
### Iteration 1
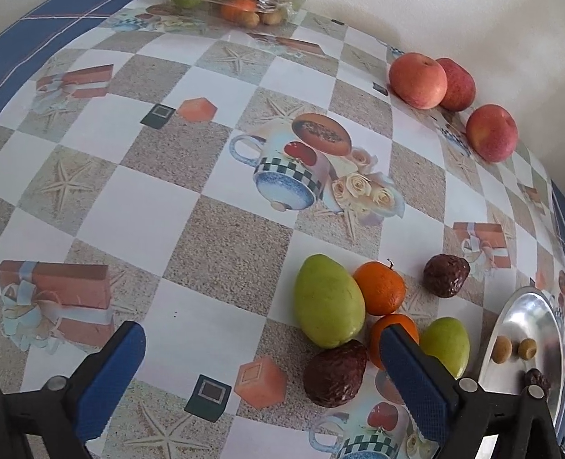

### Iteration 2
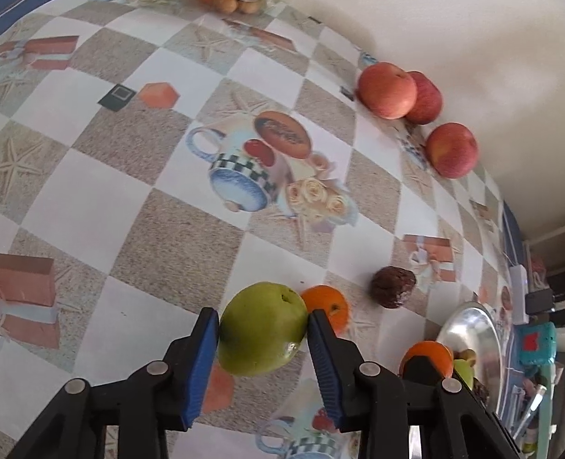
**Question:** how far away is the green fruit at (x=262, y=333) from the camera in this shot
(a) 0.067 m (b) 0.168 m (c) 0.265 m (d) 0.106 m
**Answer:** d

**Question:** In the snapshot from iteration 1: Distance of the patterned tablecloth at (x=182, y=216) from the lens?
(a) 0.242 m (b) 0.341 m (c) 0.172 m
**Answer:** c

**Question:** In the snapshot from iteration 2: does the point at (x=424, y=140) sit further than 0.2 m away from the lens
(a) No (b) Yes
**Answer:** b

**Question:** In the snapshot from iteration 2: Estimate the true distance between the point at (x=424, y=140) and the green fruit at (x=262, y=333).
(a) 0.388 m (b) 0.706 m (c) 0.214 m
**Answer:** a

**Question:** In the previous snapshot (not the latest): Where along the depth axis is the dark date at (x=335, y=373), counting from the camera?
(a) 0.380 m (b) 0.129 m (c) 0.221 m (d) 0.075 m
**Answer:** b

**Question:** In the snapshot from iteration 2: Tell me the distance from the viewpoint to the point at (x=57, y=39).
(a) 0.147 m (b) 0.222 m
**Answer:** a

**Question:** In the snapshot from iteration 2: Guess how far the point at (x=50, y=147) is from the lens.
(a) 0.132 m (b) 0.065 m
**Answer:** a

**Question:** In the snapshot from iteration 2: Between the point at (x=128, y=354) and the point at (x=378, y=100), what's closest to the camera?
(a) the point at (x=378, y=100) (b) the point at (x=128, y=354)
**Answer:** b

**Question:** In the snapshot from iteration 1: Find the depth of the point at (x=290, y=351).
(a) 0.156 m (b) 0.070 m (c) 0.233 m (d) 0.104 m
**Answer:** a

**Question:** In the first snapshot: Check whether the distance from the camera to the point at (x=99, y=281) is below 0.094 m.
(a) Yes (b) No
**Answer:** b

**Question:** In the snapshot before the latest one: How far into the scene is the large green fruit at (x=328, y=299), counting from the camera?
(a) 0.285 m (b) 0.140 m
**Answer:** b

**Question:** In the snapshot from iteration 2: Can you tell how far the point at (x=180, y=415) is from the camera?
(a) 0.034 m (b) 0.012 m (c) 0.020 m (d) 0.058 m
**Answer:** d

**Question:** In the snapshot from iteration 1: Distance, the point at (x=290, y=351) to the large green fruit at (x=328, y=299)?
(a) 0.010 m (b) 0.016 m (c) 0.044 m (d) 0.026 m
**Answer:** c

